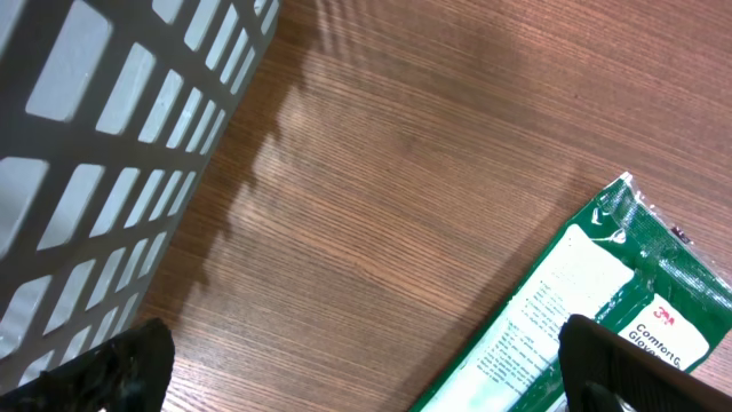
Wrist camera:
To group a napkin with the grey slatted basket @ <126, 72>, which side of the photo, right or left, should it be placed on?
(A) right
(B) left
B
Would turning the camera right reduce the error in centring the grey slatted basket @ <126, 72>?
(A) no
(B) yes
A
